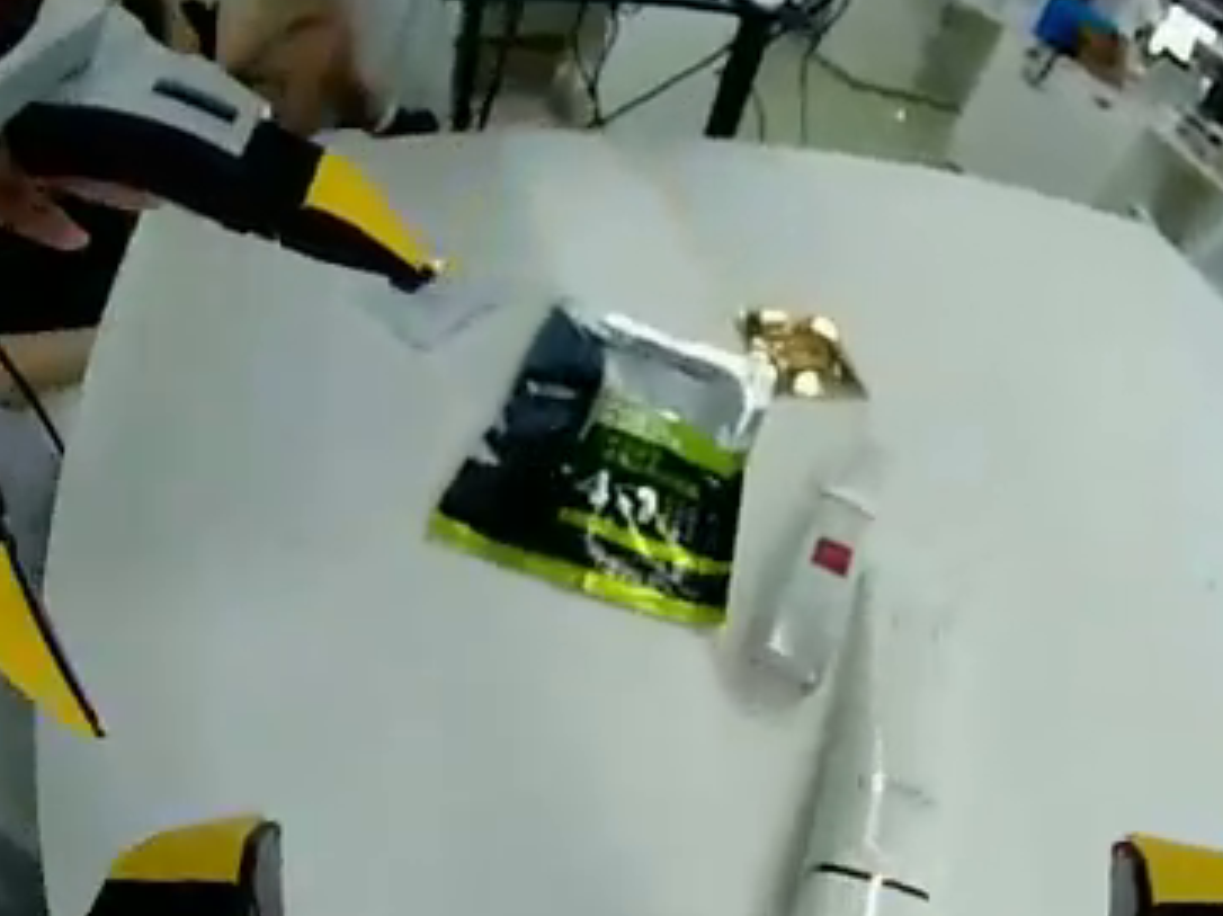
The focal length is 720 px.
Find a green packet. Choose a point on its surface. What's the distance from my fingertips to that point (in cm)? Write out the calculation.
Where the fingertips would meet: at (761, 805), depth ≈ 12.8 cm
Green packet: at (609, 474), depth ≈ 29.5 cm
Forward = object depth − fingertip depth = 29.5 − 12.8 = 16.7 cm
Right of the fingertips ≈ -4.9 cm
Down from the fingertips ≈ -7.1 cm
Distance = √(forward² + right² + down²) = √(16.7² + (-4.9)² + (-7.1)²) = 18.8 cm
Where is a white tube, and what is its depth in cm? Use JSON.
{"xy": [853, 836], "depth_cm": 20.5}
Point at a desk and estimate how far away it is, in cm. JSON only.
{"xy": [1167, 549], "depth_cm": 38.5}
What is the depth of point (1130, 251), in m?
0.72
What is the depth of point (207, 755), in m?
0.19
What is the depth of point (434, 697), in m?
0.23
